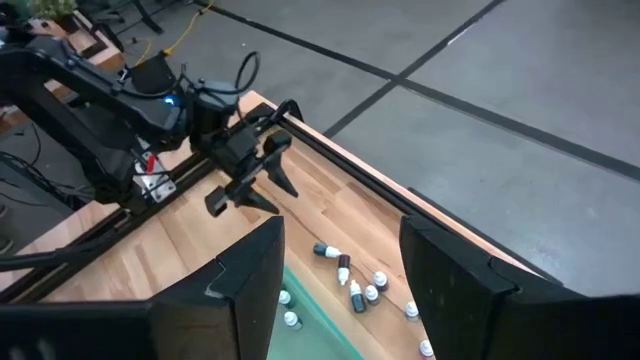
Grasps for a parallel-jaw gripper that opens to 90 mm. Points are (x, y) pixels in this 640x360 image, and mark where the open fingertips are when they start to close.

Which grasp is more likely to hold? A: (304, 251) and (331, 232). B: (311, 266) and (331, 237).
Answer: B

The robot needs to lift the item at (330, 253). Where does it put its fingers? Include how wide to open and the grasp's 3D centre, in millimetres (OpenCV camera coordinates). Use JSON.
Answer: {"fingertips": [[322, 269], [351, 247]], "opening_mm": 62, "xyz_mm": [32, 135, 545]}

